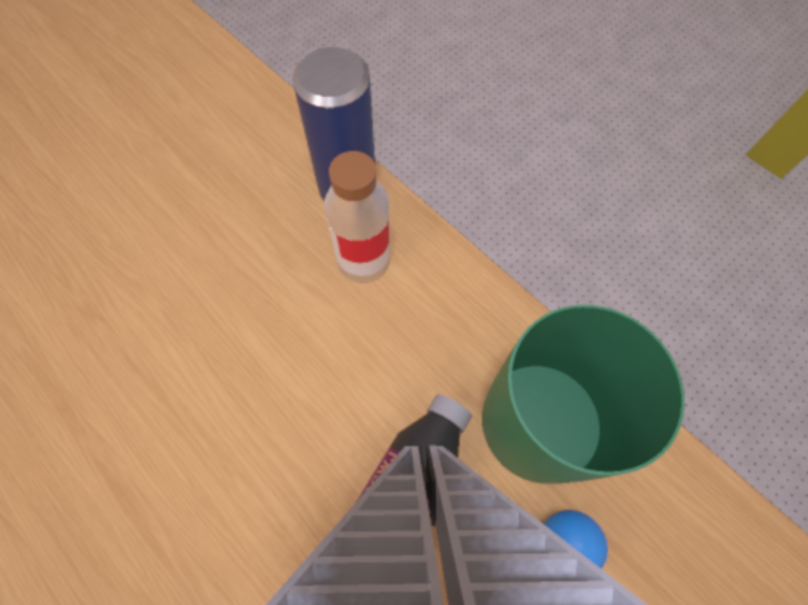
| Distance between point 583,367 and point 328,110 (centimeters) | 26 |
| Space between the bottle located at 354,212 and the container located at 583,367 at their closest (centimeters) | 13 |
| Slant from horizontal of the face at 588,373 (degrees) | 87 |
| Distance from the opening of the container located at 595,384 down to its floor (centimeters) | 12 |
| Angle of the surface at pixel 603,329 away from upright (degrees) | 0 |
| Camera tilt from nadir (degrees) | 23 |
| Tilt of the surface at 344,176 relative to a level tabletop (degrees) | 0 |
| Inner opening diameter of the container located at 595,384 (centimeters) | 9 |
